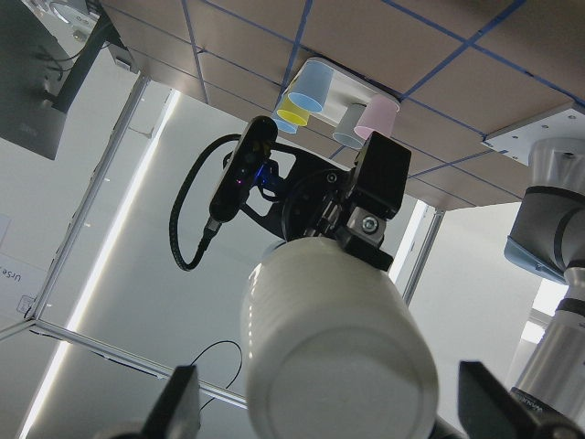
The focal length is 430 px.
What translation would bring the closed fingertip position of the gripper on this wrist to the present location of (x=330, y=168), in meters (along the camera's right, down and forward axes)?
(0.017, -0.098, 0.174)

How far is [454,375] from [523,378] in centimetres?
58.8

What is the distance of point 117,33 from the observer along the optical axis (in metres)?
1.188

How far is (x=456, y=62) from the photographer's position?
0.675m

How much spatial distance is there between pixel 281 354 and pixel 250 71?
1.013 m

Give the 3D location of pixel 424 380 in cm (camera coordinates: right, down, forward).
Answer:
(4.2, 5.2, 13.7)

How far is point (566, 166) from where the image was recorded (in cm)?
73.5

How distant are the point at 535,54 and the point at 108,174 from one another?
50.05 inches

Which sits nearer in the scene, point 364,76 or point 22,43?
point 364,76

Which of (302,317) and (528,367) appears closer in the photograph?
(302,317)

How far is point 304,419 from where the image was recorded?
0.435 ft

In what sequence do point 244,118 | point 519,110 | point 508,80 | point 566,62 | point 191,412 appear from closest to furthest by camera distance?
1. point 191,412
2. point 566,62
3. point 508,80
4. point 519,110
5. point 244,118

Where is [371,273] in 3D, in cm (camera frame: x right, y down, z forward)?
(2.9, 2.1, 16.2)

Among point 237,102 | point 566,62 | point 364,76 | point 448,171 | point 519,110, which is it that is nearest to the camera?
point 566,62

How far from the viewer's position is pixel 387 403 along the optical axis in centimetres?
13.5

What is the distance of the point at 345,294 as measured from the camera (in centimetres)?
13.1

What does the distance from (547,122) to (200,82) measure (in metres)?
0.952

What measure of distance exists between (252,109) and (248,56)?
1.216 feet

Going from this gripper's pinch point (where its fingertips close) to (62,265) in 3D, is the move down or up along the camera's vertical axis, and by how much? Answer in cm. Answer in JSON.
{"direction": "down", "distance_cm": 9.1}

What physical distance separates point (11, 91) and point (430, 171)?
112.7 centimetres

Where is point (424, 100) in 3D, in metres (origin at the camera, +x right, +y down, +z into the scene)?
(0.255, -0.234, 0.833)

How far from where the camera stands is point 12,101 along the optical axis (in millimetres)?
1060

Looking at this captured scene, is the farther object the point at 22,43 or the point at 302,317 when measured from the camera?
the point at 22,43

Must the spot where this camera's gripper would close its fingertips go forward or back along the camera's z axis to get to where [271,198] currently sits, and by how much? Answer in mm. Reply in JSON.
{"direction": "forward", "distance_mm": 180}

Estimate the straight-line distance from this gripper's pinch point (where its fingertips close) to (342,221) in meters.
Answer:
0.090

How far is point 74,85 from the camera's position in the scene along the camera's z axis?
1183 millimetres

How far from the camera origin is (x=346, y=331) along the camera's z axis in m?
0.127
